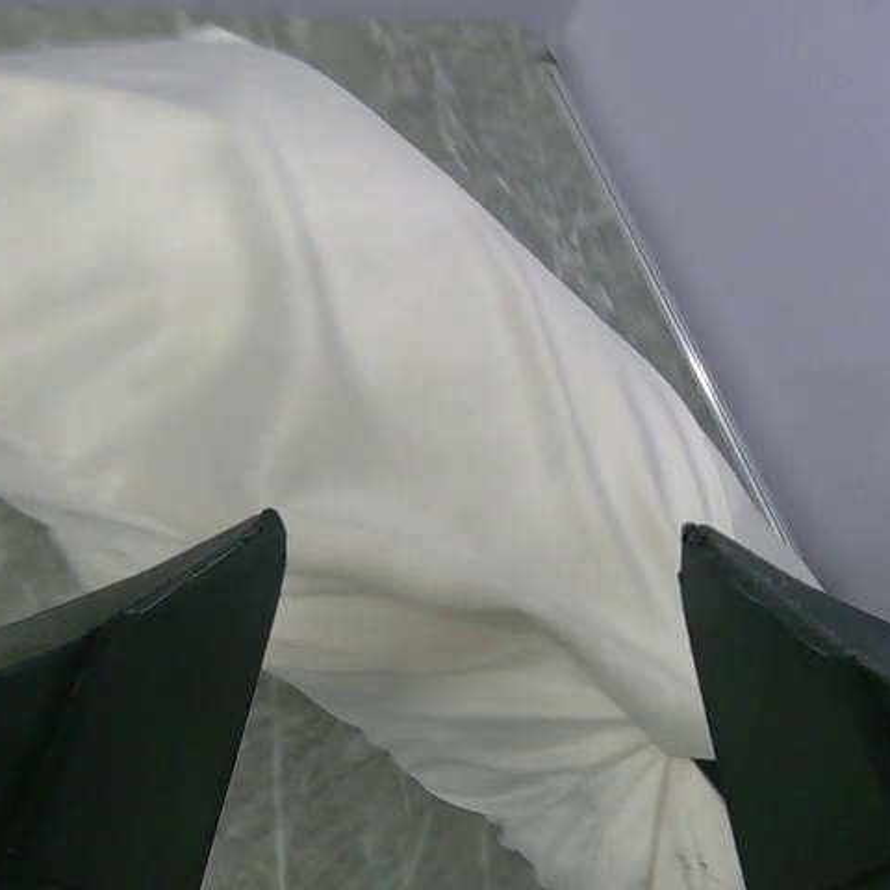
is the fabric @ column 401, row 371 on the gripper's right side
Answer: No
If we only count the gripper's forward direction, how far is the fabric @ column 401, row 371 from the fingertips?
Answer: Roughly 11.9 cm
